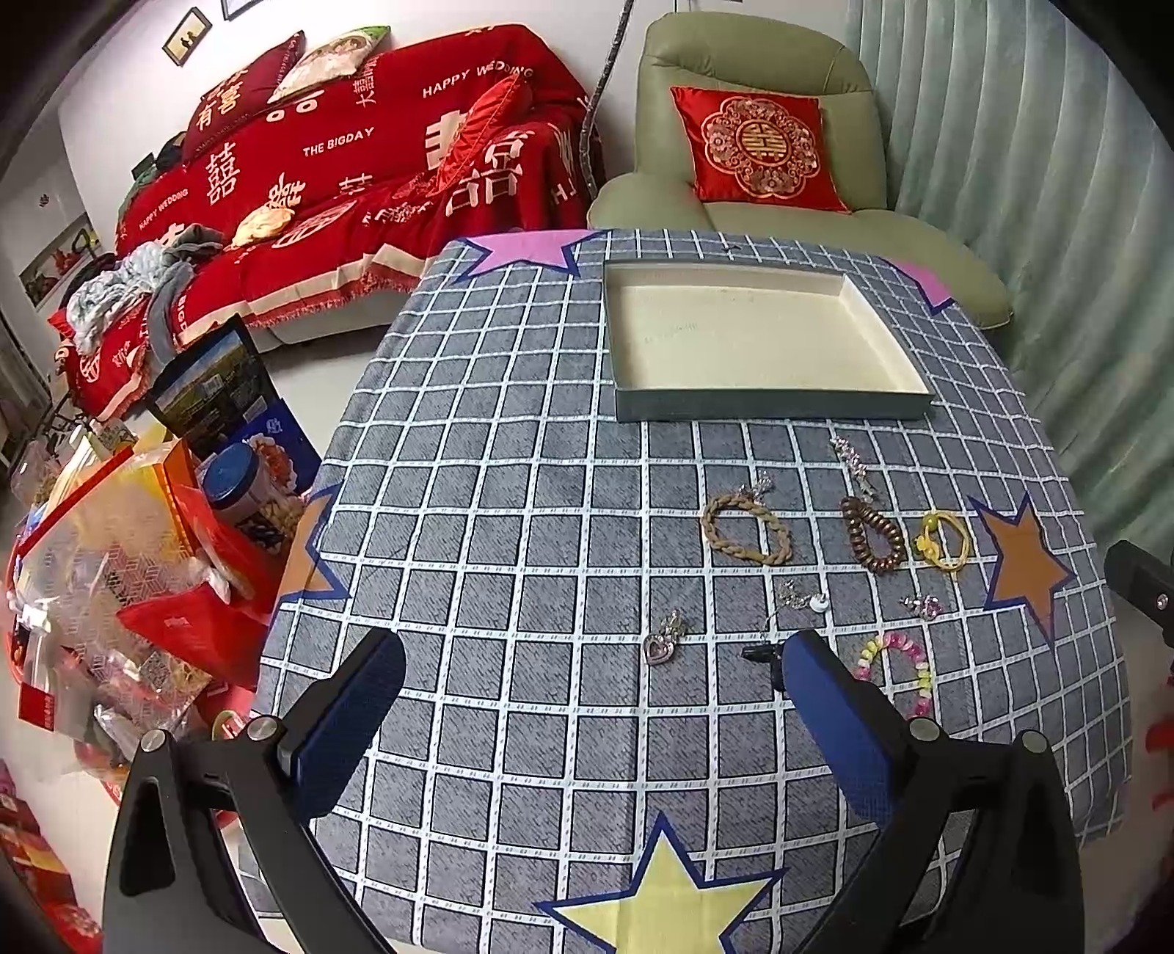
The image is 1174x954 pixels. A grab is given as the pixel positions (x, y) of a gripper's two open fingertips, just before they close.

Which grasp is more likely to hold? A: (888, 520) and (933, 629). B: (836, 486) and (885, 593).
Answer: B

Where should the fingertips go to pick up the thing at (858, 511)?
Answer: [[827, 542], [906, 530]]

